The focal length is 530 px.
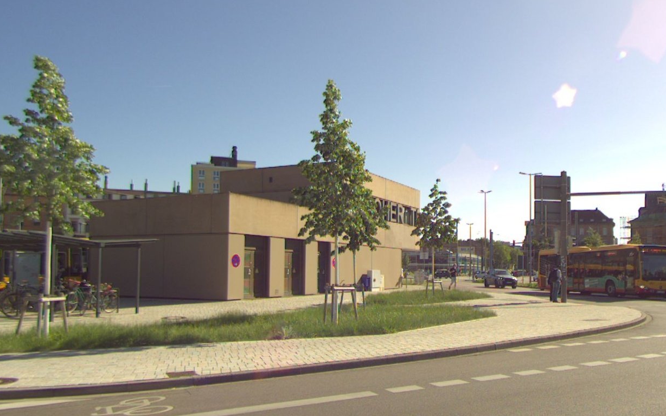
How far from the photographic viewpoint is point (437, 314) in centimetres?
1459

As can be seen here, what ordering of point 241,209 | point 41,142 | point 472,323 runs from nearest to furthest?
point 41,142
point 472,323
point 241,209

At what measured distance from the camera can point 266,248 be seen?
26338 millimetres

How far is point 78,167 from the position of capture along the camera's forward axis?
40.5 feet

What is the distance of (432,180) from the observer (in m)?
26.5

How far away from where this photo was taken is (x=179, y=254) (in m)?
25.1

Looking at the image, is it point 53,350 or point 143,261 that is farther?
point 143,261

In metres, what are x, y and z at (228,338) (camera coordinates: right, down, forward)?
(-2.14, 2.61, 11.29)

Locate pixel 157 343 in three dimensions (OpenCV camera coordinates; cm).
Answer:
(-334, 251, 1056)

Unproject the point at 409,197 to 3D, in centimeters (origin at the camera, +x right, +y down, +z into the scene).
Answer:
(606, -81, 4161)

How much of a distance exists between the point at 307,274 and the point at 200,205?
23.2 ft

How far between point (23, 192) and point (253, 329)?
5.91 meters

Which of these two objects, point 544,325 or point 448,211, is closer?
point 544,325

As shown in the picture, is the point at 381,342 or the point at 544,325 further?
the point at 544,325

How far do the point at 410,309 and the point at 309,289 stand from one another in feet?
48.2

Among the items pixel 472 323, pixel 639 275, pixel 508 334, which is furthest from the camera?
pixel 639 275

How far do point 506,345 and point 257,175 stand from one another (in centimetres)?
2694

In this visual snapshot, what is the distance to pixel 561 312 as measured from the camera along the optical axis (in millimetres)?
16105

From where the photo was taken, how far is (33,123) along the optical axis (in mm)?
11700

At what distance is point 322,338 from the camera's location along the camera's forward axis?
35.2 ft

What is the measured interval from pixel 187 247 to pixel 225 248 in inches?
85.1

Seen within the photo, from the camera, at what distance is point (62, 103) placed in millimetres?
12457

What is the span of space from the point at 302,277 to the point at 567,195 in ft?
46.8
